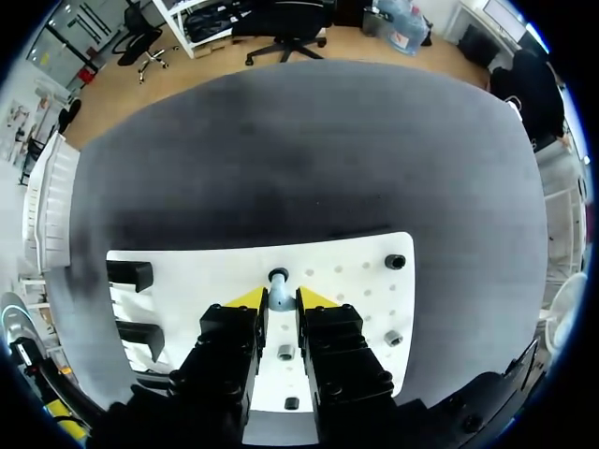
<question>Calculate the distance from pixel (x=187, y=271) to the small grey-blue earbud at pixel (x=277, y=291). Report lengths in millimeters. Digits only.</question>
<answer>86</answer>
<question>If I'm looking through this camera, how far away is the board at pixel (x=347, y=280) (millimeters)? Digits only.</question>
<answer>127</answer>
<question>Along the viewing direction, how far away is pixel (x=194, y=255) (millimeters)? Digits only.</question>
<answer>140</answer>
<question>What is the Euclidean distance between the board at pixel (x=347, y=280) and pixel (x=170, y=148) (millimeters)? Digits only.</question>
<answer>198</answer>
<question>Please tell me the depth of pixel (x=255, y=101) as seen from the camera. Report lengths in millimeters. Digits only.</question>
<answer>161</answer>
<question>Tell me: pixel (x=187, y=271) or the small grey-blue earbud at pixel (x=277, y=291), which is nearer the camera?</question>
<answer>small grey-blue earbud at pixel (x=277, y=291)</answer>
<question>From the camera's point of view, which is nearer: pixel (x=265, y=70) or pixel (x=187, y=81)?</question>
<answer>pixel (x=265, y=70)</answer>
